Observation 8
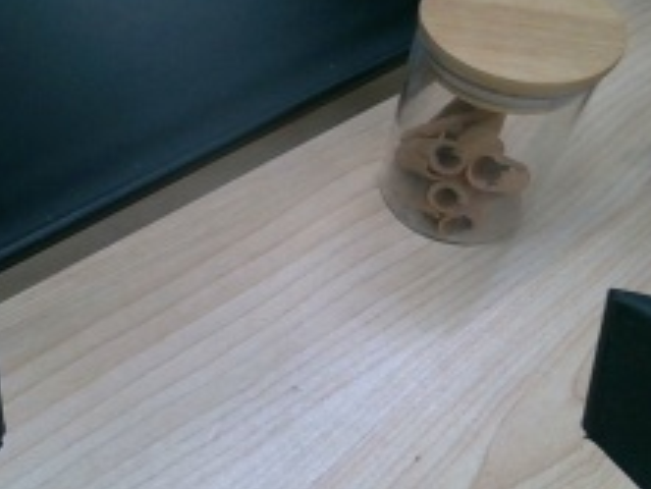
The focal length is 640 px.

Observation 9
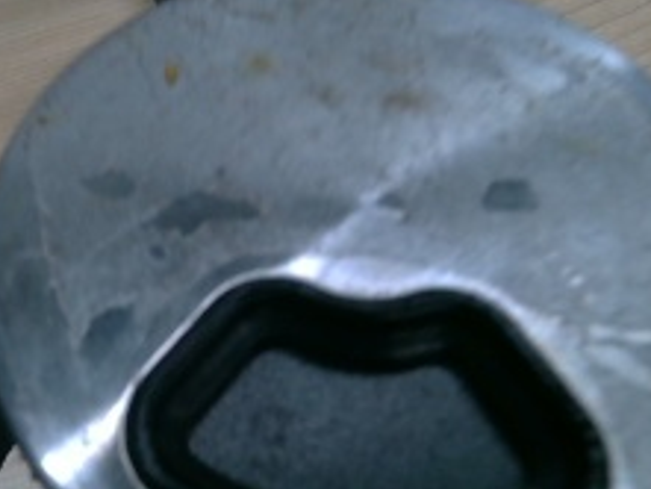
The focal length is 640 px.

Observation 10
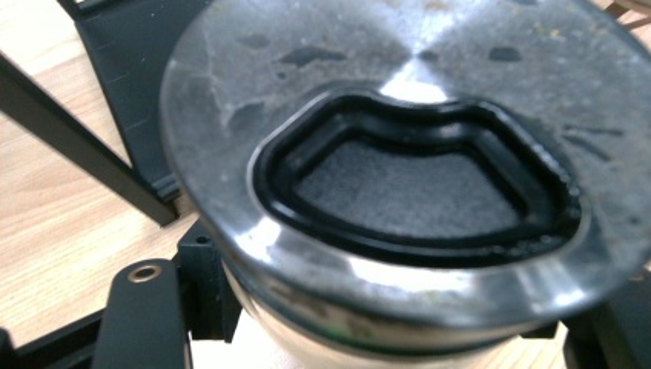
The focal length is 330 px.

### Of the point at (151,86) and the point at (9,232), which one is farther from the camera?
The point at (151,86) is further.

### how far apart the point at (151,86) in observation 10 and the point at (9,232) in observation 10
Estimated: 10.8 centimeters.

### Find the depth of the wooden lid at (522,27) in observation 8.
The depth is 21.5 centimeters.

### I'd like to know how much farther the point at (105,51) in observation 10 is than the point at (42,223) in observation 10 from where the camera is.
Around 5.3 centimeters deeper.

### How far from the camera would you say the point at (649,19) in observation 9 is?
22.2 centimeters from the camera.

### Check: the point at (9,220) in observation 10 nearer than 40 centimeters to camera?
yep

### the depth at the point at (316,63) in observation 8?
Maybe 31.2 centimeters.

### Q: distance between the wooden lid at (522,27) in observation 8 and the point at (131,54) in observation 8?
Roughly 17.9 centimeters in a straight line.

